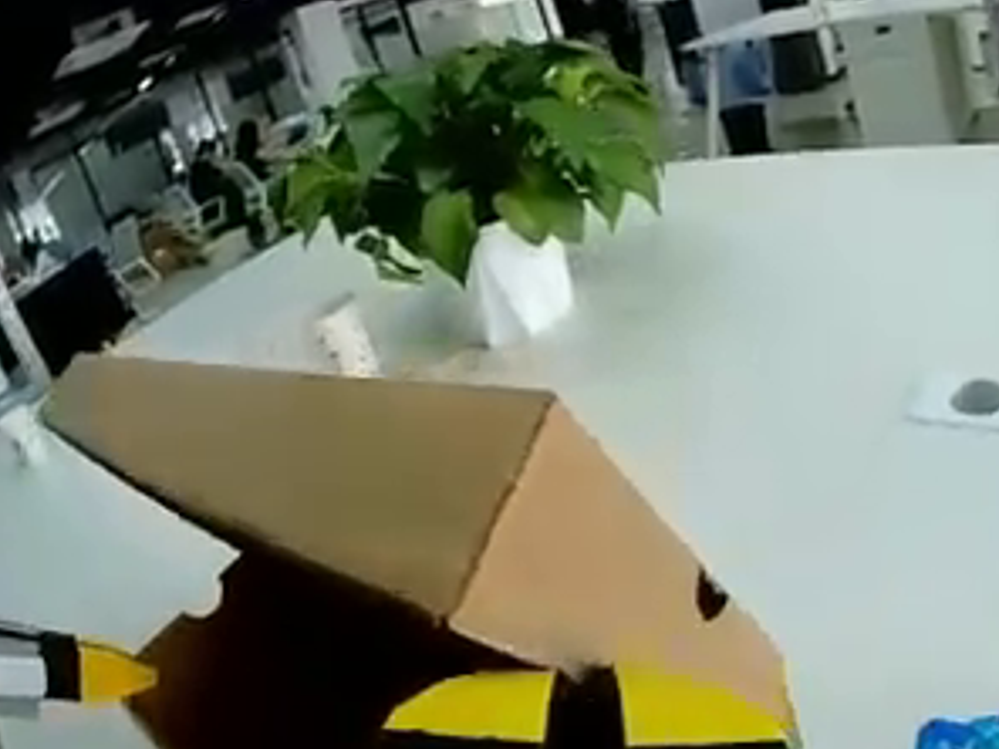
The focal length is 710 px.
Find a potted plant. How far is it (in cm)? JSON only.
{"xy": [470, 160], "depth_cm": 61.3}
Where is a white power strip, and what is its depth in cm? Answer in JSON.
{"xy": [950, 403], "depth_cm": 43.3}
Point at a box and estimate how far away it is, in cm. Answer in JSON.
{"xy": [433, 531], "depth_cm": 9.8}
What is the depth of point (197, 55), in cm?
550.5
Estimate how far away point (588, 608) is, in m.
0.108
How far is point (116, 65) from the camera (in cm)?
504.2
